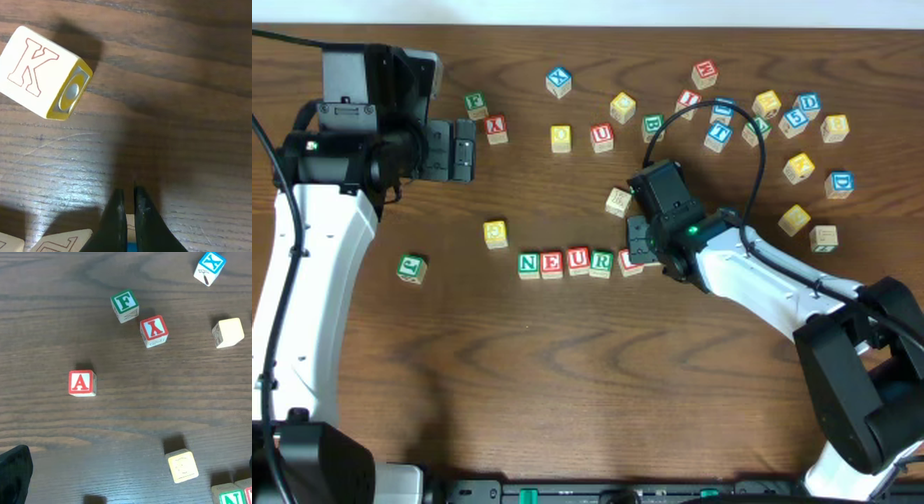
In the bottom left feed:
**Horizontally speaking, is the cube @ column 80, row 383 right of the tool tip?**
No

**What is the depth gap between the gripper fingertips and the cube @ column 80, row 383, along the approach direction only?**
Still 7.3 in.

